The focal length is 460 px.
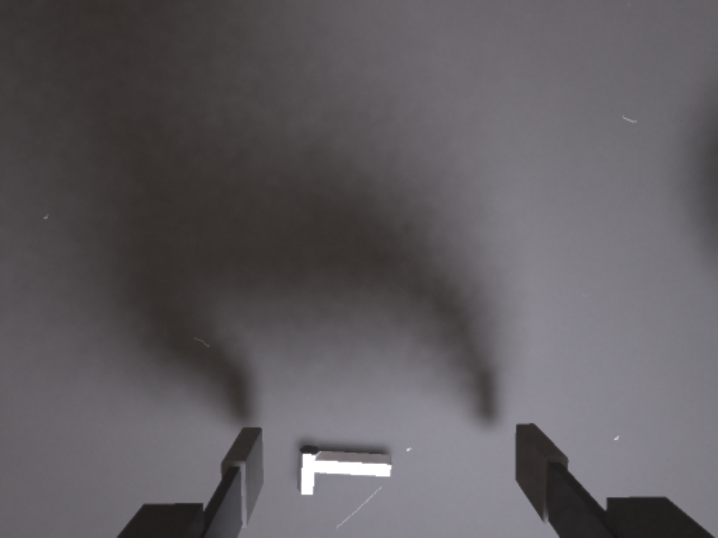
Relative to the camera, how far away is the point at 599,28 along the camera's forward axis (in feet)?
0.570

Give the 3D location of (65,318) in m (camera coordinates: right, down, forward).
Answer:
(-0.116, 0.020, 0.182)

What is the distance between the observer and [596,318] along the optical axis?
181mm

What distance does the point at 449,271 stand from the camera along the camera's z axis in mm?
180

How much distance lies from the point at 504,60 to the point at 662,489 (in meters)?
0.181

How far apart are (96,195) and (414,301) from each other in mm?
130

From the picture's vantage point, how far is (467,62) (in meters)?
0.175

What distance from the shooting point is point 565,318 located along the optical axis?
18.1 centimetres

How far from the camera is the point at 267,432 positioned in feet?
0.607

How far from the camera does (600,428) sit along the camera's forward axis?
0.605ft

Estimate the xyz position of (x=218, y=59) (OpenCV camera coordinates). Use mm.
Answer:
(-53, -79, 175)

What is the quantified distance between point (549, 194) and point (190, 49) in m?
0.147

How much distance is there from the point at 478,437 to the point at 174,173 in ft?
0.520

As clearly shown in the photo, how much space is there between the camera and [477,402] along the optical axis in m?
0.184
